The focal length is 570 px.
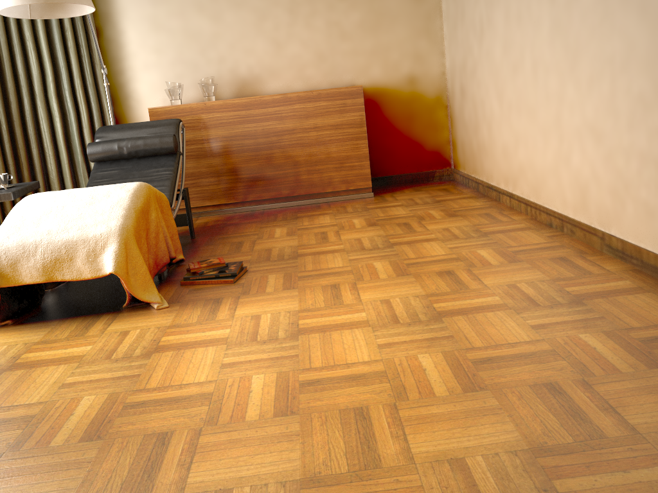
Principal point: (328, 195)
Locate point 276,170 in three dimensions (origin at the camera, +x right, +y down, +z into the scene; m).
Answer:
(-0.42, -0.20, 4.51)

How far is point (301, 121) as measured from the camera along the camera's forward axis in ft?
14.6

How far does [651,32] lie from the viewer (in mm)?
2089

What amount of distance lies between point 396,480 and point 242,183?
3.47m

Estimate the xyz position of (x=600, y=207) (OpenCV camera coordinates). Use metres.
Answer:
(1.24, 0.06, 2.59)

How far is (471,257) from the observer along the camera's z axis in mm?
2730

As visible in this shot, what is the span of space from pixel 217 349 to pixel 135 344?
0.35m

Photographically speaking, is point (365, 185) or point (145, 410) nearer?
point (145, 410)

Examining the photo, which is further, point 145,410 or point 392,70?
point 392,70

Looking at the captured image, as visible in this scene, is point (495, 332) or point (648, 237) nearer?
point (495, 332)

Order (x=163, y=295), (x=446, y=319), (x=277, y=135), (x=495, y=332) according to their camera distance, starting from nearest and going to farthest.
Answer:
(x=495, y=332)
(x=446, y=319)
(x=163, y=295)
(x=277, y=135)

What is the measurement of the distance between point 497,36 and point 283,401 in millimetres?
2853

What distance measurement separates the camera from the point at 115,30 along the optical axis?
15.4 feet

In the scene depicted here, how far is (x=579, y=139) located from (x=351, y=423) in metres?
1.90

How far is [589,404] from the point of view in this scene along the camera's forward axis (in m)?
1.43

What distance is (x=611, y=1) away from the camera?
232 cm

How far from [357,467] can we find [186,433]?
486 millimetres

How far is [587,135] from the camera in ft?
8.65

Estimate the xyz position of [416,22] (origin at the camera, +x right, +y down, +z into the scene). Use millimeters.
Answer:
(744, -1472, 4815)

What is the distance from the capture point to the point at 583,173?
2.72m

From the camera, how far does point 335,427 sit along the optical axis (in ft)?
4.75

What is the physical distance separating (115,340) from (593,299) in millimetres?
1795

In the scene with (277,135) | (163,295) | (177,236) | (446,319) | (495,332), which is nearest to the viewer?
(495,332)
